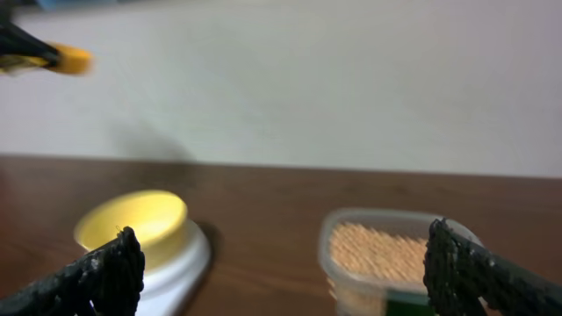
> How far forward along the gripper's pointing direction does the bowl near (151, 210) sit relative to the gripper's fingertips?
25 cm from the fingertips.
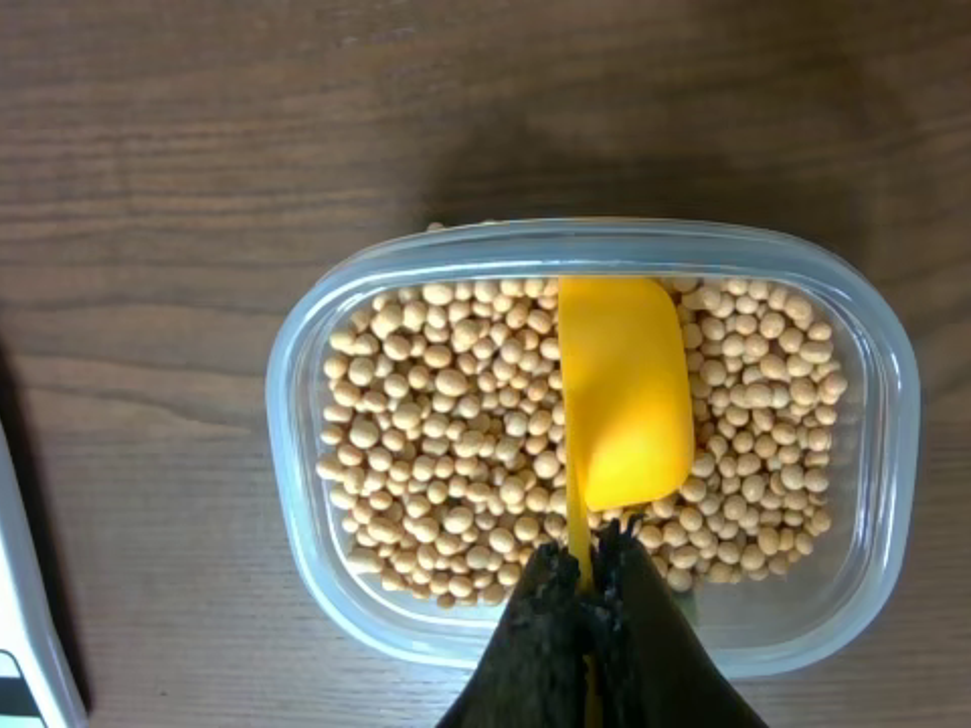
> How far forward along the gripper's pointing direction does the bowl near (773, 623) sit relative to the gripper's fingertips?
6 cm from the fingertips.
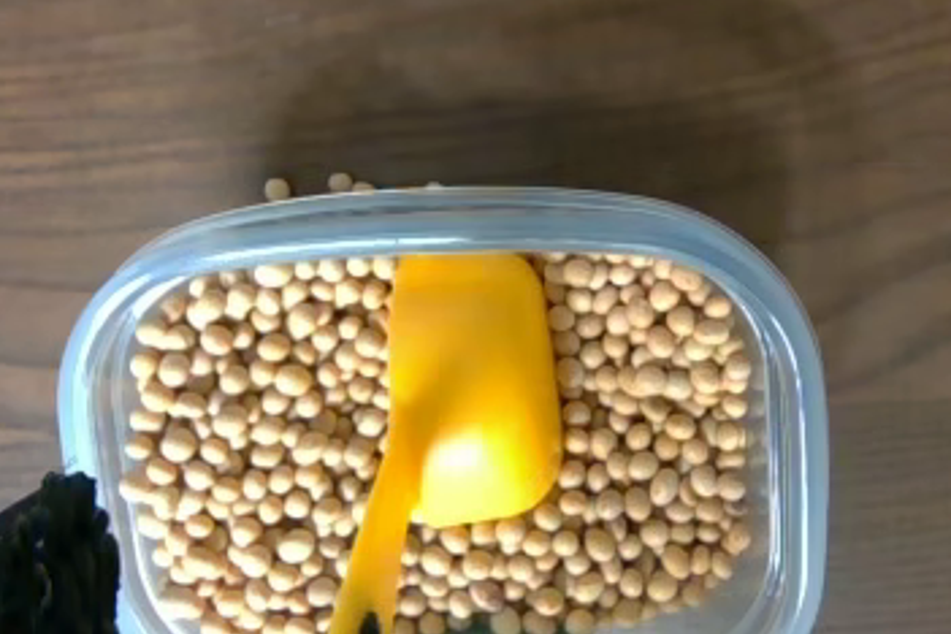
> How far forward along the gripper's pointing direction does the scoop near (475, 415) sit relative to the gripper's fingertips?
7 cm from the fingertips.
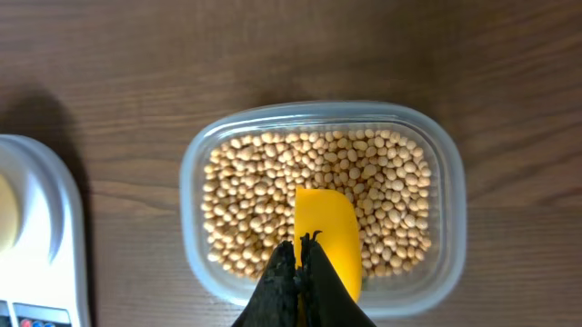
> How far forward along the gripper's pointing direction does the bowl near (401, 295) sit relative to the gripper's fingertips?
5 cm from the fingertips.
